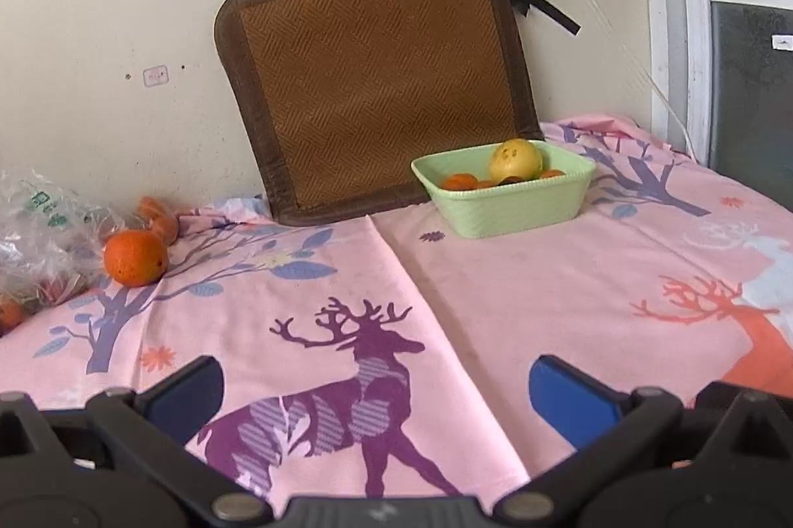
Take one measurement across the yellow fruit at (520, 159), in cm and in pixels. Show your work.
True size: about 6.1 cm
Endpoints: (490, 161), (542, 158)
Apparent size = sqrt((542 - 490)^2 + (161 - 158)^2) = 52 px
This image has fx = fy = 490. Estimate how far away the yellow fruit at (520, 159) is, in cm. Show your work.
Distance = focal length * true size / apparent size = 490 * 6.1 / 52 = 57.5 cm
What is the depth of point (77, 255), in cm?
50.2
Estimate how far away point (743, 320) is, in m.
0.284
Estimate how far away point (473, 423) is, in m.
0.261
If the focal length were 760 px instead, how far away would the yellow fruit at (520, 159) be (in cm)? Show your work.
Distance = focal length * true size / apparent size = 760 * 6.1 / 52 = 89.2 cm
